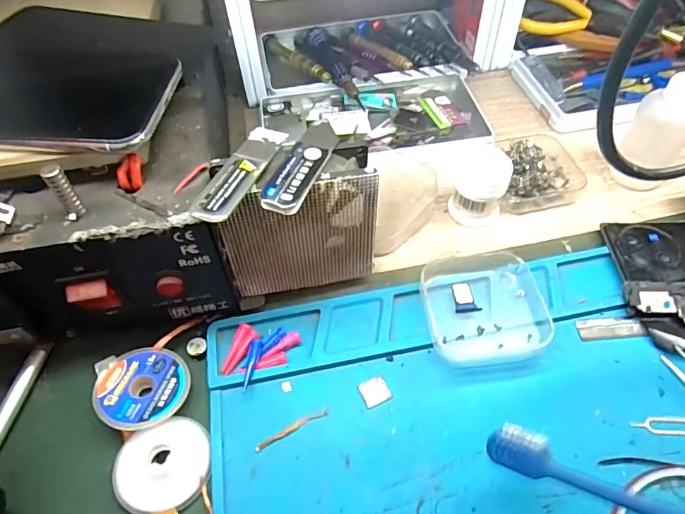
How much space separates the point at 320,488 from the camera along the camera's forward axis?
8.49 inches

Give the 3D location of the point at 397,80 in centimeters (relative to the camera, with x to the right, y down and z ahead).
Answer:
(4.7, -15.0, 39.2)

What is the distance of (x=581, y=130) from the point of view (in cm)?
36.0

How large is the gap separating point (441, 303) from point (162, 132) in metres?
0.180

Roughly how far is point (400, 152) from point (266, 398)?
7.11 inches

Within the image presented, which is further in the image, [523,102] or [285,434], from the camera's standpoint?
[523,102]

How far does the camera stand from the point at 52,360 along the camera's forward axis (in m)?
0.261

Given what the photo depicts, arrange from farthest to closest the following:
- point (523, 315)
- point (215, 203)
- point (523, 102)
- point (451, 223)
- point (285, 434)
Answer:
point (523, 102) → point (451, 223) → point (523, 315) → point (285, 434) → point (215, 203)

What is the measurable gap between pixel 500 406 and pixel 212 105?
0.308 metres

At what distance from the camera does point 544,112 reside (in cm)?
37.8

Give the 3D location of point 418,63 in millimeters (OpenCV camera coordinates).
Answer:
(67, -170, 405)

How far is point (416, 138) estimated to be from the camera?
1.192 feet

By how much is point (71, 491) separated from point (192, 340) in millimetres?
88

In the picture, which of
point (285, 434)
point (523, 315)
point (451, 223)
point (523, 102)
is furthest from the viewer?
point (523, 102)

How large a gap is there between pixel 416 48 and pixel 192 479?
380mm

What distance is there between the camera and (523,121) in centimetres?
38.1

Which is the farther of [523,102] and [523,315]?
[523,102]

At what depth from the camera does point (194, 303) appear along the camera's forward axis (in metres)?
0.253

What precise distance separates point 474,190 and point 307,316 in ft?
0.441

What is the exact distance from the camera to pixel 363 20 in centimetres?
45.4

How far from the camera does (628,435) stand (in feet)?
0.733

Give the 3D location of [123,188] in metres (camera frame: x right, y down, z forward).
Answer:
(-0.103, -0.032, 0.217)

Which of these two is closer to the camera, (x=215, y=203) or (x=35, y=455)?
(x=215, y=203)
